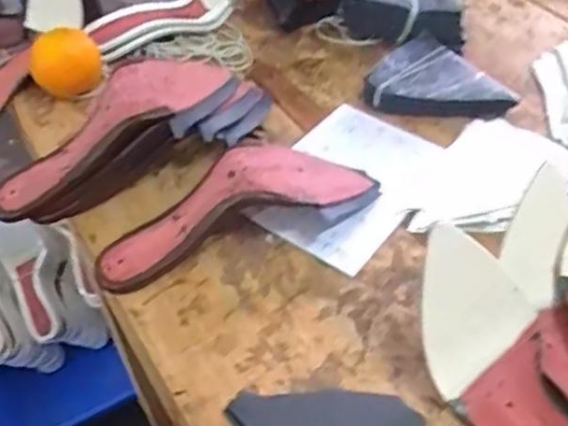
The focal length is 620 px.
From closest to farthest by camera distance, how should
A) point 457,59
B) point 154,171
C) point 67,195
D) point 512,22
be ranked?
point 67,195, point 154,171, point 457,59, point 512,22

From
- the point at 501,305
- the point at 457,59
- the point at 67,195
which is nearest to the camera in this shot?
the point at 501,305

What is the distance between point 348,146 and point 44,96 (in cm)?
33.5

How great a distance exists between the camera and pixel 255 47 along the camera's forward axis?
73.5 cm

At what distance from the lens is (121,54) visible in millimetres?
708

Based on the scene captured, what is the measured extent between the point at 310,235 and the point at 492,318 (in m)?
0.170

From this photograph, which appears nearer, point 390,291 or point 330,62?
point 390,291

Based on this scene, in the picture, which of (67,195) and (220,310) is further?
(67,195)

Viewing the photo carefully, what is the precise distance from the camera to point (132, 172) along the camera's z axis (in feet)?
1.864

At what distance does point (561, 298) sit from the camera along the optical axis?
46.3 cm

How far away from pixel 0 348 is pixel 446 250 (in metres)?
0.957

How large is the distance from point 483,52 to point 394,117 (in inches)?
6.12

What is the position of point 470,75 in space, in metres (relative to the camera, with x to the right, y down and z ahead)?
(0.191, -0.142, 0.642)

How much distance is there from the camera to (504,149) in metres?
0.586

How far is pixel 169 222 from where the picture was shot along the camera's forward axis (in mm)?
518

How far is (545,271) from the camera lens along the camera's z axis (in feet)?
1.520

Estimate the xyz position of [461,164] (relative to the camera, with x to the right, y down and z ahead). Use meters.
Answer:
(0.164, -0.044, 0.577)

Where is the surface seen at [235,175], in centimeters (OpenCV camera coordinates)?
(-3.9, -3.1, 50.8)

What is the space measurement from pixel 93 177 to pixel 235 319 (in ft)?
0.602

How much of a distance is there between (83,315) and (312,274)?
803 mm

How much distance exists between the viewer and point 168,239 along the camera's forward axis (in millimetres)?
509

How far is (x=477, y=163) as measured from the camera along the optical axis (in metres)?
0.575

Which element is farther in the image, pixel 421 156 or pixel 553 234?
pixel 421 156
